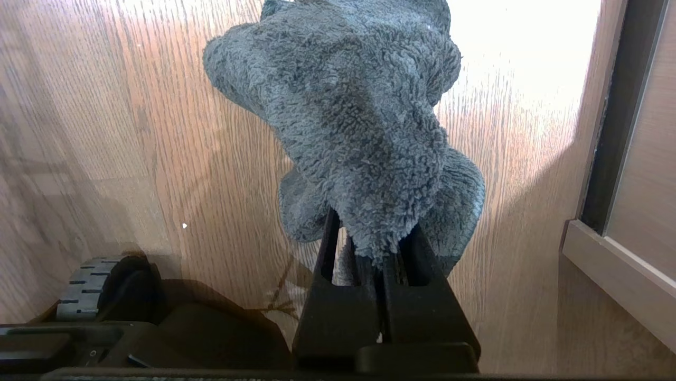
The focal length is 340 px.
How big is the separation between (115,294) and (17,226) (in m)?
0.222

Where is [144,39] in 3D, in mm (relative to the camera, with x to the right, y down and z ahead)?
(-235, -188, 400)

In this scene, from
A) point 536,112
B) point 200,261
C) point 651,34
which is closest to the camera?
point 651,34

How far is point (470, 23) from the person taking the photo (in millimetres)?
382

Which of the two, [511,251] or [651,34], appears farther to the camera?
[511,251]

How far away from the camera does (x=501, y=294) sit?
52.7 cm

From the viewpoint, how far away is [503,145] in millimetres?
434

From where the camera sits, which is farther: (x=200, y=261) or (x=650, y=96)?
(x=200, y=261)

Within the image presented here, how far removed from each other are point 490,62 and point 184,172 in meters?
0.420

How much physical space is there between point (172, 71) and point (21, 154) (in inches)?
10.14

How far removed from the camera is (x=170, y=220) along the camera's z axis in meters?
0.498

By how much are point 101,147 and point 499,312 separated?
0.640 metres

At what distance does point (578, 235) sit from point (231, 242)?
1.600 ft

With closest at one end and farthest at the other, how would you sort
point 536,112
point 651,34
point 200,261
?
point 651,34
point 536,112
point 200,261

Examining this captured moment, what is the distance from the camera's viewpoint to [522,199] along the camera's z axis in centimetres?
46.2

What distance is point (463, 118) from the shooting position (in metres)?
0.424

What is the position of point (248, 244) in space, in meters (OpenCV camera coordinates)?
(-0.138, 0.073, 0.510)

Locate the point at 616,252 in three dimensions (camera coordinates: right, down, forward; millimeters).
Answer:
(322, 66, 390)

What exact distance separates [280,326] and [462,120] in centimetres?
43.0

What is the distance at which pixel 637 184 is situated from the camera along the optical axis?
361 mm

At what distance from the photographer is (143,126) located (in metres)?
0.444

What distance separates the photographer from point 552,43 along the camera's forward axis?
0.387 m

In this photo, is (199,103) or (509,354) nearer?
(199,103)
